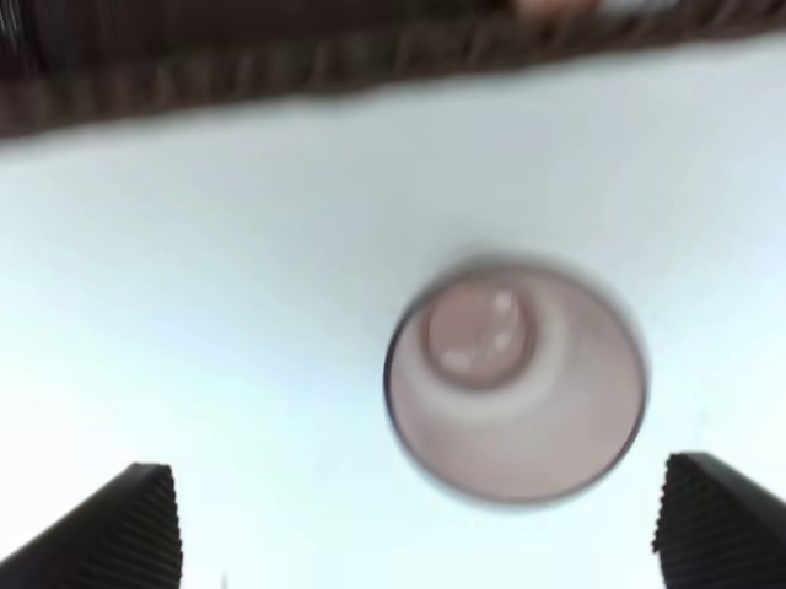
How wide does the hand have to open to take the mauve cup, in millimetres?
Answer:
about 99 mm
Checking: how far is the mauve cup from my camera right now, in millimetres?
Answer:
about 283 mm
